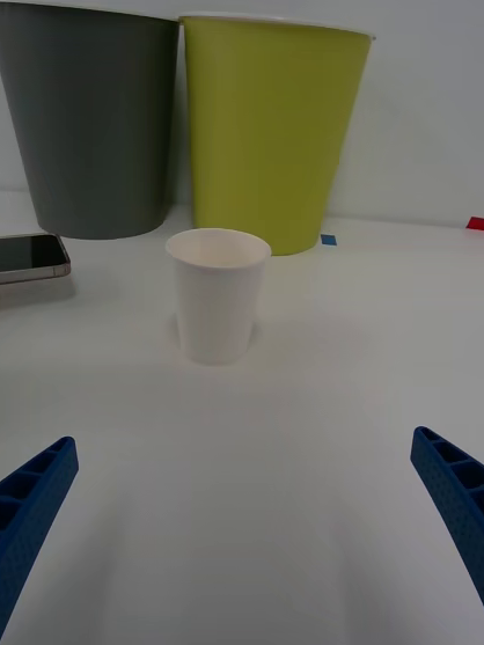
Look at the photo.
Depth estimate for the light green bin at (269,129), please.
441 mm from the camera.
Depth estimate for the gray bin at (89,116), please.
450 mm from the camera.
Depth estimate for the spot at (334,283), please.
472 mm from the camera.
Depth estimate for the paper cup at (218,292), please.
289 mm from the camera.
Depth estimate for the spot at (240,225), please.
506 mm from the camera.
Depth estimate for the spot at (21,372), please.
311 mm from the camera.
